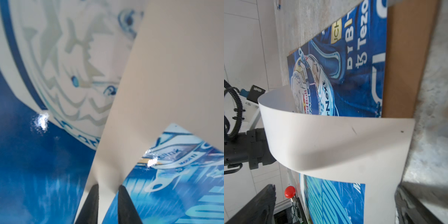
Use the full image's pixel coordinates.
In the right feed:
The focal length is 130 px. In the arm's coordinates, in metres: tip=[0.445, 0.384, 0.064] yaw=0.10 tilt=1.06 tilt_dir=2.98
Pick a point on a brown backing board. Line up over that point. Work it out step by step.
Brown backing board: pixel (403, 67)
Spot straight below the gripper: (351, 184)
Gap right in the picture ≈ 0.020 m
Gap up in the picture ≈ 0.082 m
Picture right, in the arm's axes = (cos(yaw), sin(yaw)) = (cos(0.10), sin(0.10)) = (0.995, 0.100)
Picture up, in the arm's axes = (-sin(yaw), cos(yaw)) = (-0.100, 0.995)
Move = gap right · picture right + gap up · picture up = 0.020 · (0.995, 0.100) + 0.082 · (-0.100, 0.995) = (0.012, 0.084) m
Goal = tip + move = (0.445, 0.384) + (0.012, 0.084) = (0.457, 0.468) m
Length of the move = √(0.012² + 0.084²) = 0.085 m
Lined up already (within 0.02 m)? 0.085 ≥ 0.02, so no
